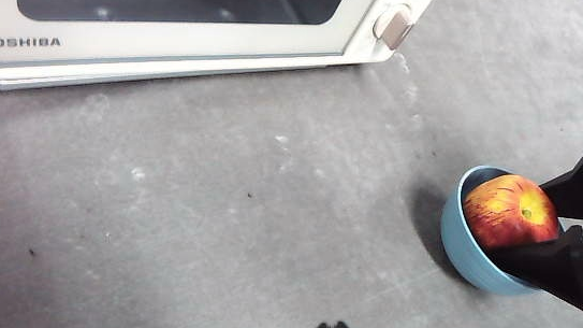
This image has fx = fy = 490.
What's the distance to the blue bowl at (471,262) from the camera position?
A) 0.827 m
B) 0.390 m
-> B)
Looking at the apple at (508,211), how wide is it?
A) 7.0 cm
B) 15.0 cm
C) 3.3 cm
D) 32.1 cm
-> A)
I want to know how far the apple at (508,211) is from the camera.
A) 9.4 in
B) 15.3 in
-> B)
